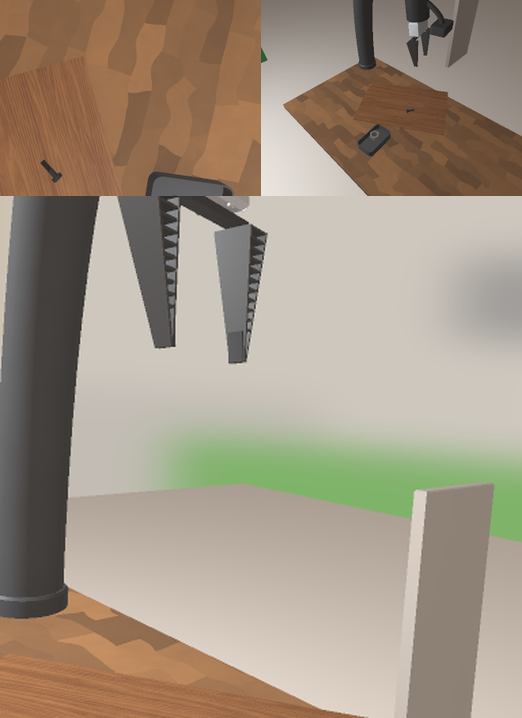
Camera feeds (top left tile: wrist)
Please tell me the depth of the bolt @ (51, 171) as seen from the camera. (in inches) 14.0 in.
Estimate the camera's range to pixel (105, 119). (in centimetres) 38.4 cm.
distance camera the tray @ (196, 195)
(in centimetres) 40.7 cm.
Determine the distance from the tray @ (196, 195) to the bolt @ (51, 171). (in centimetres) 21.1 cm.
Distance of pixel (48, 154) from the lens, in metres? 0.365 m.
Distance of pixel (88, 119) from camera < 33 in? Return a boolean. True
